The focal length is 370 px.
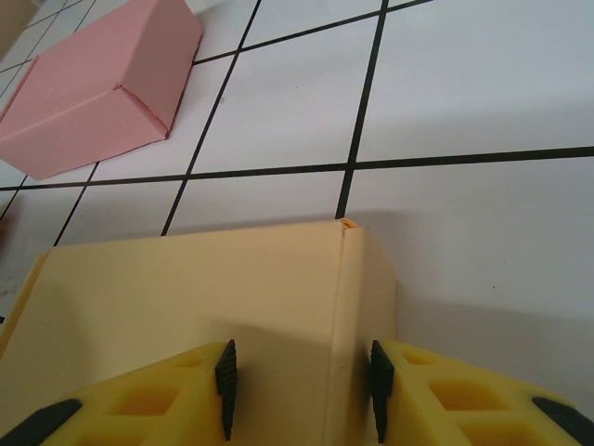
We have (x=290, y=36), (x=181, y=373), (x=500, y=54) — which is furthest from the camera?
(x=290, y=36)

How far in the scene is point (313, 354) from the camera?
8.7 centimetres

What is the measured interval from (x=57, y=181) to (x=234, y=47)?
0.170 m

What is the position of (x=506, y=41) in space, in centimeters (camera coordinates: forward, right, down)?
(15.2, 8.8, -7.8)

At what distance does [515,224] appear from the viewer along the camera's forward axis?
119 mm

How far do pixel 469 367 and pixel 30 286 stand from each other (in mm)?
168

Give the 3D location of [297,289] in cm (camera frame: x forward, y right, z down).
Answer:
(9.6, 0.0, 1.6)

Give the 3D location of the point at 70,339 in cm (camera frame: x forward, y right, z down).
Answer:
(13.1, -8.2, 4.1)

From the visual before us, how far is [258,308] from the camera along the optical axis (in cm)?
9.9

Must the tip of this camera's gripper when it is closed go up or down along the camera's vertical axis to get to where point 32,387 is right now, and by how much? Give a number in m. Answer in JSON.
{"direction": "down", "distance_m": 0.023}

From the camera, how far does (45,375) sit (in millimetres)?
129

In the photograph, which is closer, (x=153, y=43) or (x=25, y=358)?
(x=25, y=358)

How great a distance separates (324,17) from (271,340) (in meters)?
0.201

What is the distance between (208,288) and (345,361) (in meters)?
0.048

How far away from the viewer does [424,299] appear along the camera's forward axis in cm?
12.1

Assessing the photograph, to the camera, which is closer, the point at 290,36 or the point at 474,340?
the point at 474,340

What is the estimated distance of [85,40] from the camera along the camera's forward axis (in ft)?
0.876

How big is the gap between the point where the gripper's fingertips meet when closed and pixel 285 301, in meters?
0.016

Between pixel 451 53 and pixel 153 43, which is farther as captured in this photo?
pixel 153 43

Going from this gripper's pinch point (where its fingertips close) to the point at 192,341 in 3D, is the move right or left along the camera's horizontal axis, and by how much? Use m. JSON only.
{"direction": "left", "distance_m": 0.032}

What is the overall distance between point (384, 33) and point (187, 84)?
0.140 metres

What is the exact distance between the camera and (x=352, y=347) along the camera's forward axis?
0.085 m

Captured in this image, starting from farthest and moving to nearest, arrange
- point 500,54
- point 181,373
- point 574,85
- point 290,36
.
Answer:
1. point 290,36
2. point 500,54
3. point 574,85
4. point 181,373

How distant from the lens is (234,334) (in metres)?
0.100

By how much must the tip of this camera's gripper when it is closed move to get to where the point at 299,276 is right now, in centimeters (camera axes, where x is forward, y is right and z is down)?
(0.4, -0.1, -2.1)

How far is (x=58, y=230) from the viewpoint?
0.248 meters
